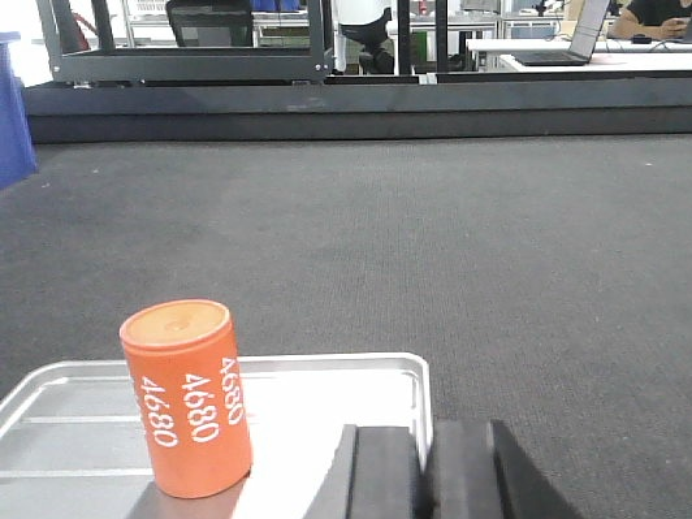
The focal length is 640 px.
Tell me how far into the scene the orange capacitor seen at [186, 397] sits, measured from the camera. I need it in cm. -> 27.4 cm
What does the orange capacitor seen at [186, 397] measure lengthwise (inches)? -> 3.6 in
